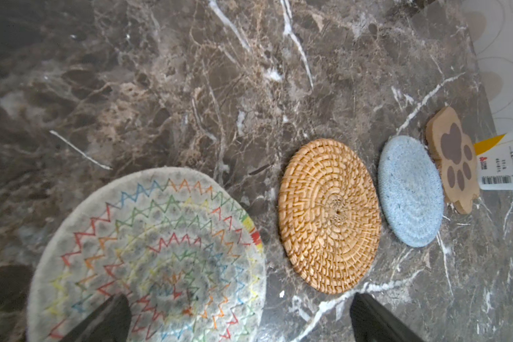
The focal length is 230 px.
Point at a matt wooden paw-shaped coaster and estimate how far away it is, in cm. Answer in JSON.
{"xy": [452, 151], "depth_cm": 27.7}
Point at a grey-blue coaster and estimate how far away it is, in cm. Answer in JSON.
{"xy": [410, 185], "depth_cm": 22.0}
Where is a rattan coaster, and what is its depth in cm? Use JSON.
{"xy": [329, 213], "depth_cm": 16.7}
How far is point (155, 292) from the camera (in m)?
0.104
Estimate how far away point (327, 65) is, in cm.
19.4
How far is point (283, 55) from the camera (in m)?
0.171
